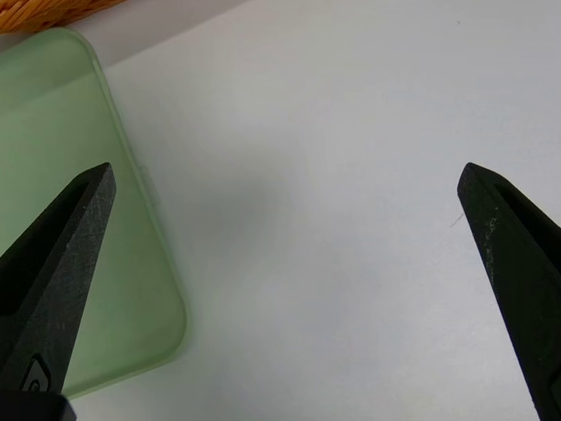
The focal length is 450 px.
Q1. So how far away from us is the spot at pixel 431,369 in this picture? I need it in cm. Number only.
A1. 30.8

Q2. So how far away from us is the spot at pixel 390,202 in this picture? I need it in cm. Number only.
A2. 31.7

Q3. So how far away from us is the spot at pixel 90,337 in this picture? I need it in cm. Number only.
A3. 32.9

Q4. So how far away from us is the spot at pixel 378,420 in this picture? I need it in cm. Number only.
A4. 30.9

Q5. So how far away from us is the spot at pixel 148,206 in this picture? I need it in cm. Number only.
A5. 32.7

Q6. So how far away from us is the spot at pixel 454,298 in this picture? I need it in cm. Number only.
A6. 31.0

